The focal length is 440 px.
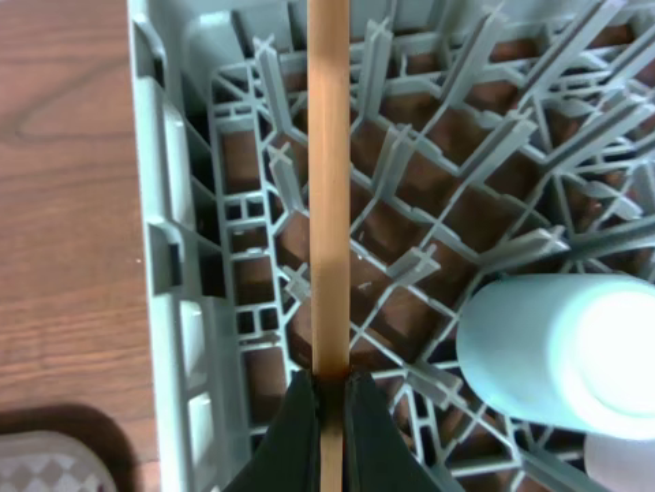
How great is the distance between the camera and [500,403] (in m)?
0.213

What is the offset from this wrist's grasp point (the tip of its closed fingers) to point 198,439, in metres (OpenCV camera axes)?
(-0.050, 0.044, 0.083)

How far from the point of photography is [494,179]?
278mm

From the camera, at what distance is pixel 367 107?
0.865 feet

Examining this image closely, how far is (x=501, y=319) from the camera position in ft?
0.646

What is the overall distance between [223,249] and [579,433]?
217mm

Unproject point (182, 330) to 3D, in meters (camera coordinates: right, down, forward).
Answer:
(-0.064, 0.037, 0.193)

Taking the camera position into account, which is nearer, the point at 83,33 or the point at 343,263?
the point at 343,263

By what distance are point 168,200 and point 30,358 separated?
16.5 cm

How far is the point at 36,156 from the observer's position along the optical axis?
0.937 ft

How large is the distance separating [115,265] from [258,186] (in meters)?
0.103

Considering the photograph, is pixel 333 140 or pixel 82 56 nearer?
pixel 333 140

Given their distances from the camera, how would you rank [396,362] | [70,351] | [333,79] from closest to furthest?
[333,79]
[396,362]
[70,351]

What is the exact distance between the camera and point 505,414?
234 mm

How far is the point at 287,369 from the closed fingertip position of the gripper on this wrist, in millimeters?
154

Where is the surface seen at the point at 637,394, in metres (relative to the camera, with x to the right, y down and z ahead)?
(0.106, 0.051, 0.153)

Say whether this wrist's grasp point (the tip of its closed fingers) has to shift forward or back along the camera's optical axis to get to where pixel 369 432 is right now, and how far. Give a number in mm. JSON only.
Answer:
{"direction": "back", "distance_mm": 29}

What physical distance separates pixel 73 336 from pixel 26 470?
0.258 feet

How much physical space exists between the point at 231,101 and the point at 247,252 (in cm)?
9.7

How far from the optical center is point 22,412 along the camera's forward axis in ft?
0.847

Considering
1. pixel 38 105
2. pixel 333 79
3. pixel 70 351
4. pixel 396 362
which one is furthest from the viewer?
pixel 38 105

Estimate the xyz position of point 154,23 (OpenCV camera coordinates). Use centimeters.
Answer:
(-8.0, -10.3, 20.1)

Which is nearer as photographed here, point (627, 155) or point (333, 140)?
point (333, 140)

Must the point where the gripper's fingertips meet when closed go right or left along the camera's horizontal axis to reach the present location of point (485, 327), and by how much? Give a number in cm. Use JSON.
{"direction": "right", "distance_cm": 7.6}

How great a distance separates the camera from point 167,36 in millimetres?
214

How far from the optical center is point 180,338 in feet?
0.570

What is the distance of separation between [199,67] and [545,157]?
0.212 metres
